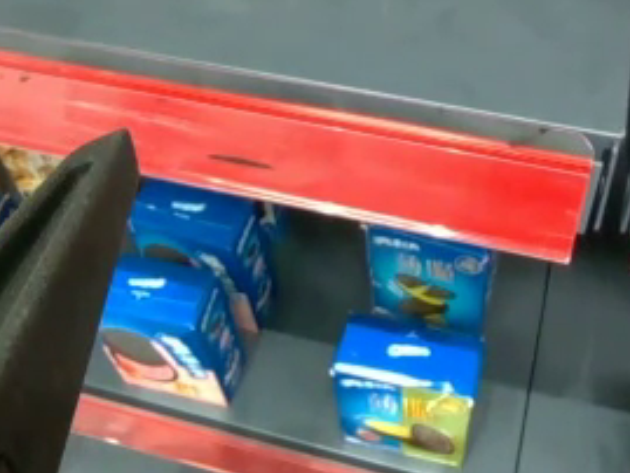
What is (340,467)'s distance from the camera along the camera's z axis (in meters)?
0.566

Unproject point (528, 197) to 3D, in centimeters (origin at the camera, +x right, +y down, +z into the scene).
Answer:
(7.4, -1.4, 25.9)

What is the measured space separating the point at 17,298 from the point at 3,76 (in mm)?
251

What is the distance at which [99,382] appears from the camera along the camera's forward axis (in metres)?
0.602

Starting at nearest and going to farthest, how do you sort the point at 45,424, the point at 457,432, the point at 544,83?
the point at 45,424 < the point at 544,83 < the point at 457,432

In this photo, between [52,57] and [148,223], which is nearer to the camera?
[52,57]

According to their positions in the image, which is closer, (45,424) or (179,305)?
(45,424)

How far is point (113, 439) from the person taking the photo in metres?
0.629

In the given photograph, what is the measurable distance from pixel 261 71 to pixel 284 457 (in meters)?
0.370

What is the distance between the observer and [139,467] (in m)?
0.846

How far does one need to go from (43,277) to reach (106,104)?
8.84 inches

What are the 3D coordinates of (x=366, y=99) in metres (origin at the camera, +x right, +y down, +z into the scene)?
(0.019, -0.049, 0.268)

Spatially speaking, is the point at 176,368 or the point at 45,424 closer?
the point at 45,424

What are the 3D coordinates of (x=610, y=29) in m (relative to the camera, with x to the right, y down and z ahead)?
(0.109, -0.076, 0.268)

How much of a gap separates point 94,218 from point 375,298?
486mm

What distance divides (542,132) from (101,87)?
167mm

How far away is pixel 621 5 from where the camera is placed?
10.79 inches

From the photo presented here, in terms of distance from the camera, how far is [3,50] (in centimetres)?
31.8

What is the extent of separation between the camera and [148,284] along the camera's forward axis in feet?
1.745

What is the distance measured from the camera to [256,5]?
0.303 m

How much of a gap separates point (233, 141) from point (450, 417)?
0.276m

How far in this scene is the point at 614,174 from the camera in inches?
9.65

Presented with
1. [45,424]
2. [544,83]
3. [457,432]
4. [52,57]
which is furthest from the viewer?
[457,432]
